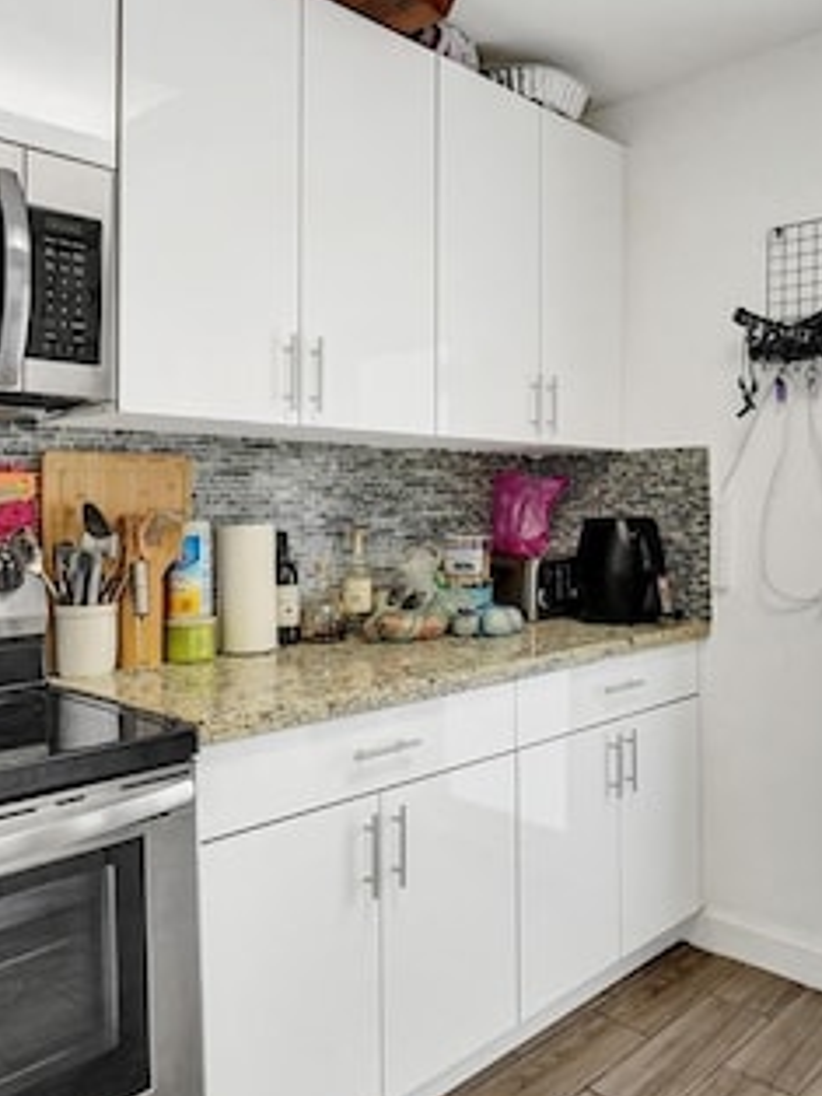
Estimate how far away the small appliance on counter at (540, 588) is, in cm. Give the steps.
Opposite edges: (491, 586), (574, 586)
Real size: about 23.8 cm
Apparent size = 574 - 491 = 83 px
Focal length: about 1000 px
Distance = focal length * real size / apparent size = 1000 * 23.8 / 83 = 286.7 cm
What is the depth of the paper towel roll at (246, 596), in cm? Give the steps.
Opposite edges: (245, 521), (248, 656)
Real size: about 29.7 cm
Apparent size = sqrt((248 - 245)^2 + (656 - 521)^2) = 135 px
Distance = focal length * real size / apparent size = 1000 * 29.7 / 135 = 220.0 cm
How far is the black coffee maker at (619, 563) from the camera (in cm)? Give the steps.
Opposite edges: (619, 514), (619, 624)
Real size: about 30.0 cm
Apparent size = 624 - 514 = 110 px
Distance = focal length * real size / apparent size = 1000 * 30.0 / 110 = 272.7 cm
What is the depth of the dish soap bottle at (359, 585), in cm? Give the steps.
Opposite edges: (355, 526), (358, 630)
Real size: about 26.1 cm
Apparent size = sqrt((358 - 355)^2 + (630 - 526)^2) = 104 px
Distance = focal length * real size / apparent size = 1000 * 26.1 / 104 = 251.0 cm
